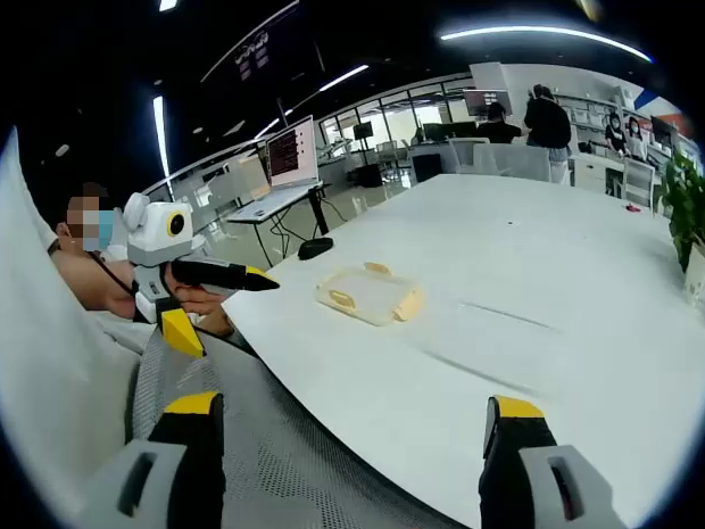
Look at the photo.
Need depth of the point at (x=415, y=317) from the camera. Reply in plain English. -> The camera is separated from the point at (x=415, y=317) by 33.6 centimeters.
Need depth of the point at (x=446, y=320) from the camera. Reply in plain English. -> The camera is separated from the point at (x=446, y=320) by 31.4 centimeters.
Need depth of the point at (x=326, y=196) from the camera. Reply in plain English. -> The camera is separated from the point at (x=326, y=196) by 505.9 centimeters.
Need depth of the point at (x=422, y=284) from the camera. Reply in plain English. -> The camera is separated from the point at (x=422, y=284) by 39.9 centimeters.
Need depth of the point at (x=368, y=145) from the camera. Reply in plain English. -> The camera is separated from the point at (x=368, y=145) by 528.7 centimeters.
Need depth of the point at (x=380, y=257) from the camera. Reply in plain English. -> The camera is separated from the point at (x=380, y=257) by 52.2 centimeters.
